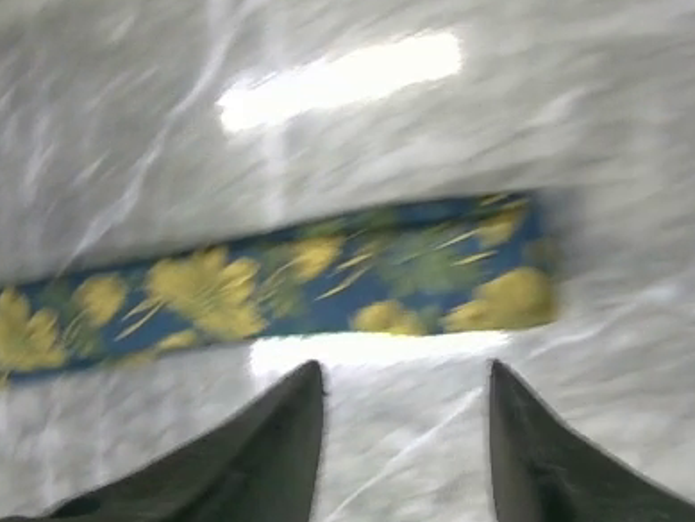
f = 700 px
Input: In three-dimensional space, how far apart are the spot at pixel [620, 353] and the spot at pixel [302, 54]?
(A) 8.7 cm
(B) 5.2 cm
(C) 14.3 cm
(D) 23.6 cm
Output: (C) 14.3 cm
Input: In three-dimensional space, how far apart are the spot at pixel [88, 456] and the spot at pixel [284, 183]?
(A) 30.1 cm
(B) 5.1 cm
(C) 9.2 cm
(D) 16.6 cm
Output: (D) 16.6 cm
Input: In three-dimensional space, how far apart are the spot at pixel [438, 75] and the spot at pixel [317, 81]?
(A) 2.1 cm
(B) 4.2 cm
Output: (B) 4.2 cm
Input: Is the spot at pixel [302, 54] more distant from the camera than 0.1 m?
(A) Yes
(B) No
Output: (A) Yes
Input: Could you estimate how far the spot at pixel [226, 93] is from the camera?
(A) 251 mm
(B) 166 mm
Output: (A) 251 mm
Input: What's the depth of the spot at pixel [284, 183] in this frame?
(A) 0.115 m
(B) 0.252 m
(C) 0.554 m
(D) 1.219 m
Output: (B) 0.252 m
